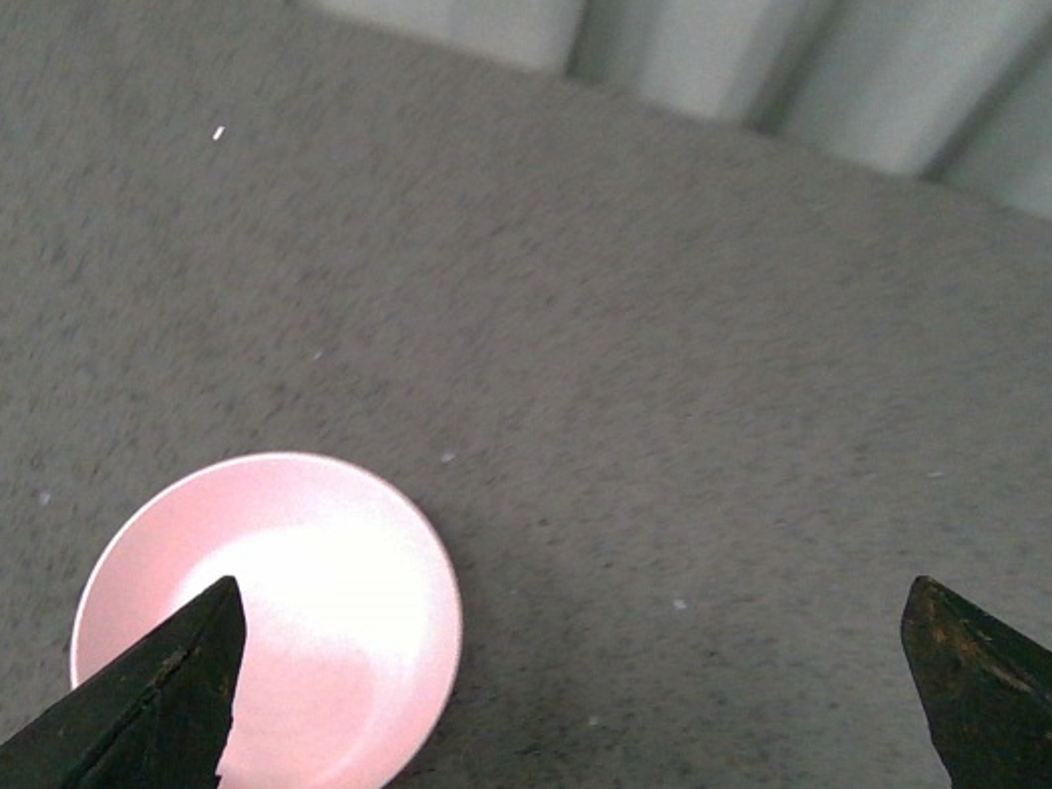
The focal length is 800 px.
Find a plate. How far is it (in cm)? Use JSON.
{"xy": [338, 564], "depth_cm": 30.7}
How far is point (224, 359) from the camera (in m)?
0.35
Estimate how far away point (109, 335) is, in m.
0.35
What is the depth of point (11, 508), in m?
0.30
